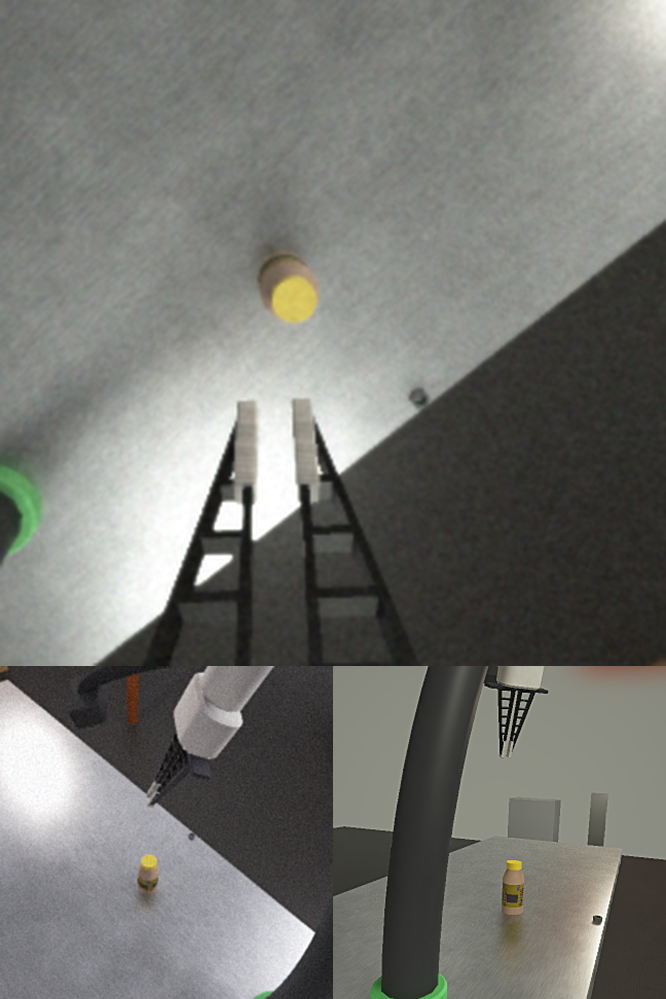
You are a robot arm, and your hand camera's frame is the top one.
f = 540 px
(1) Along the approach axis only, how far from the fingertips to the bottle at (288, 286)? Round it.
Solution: The bottle at (288, 286) is 8in ahead.
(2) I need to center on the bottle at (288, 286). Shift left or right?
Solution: That's right.
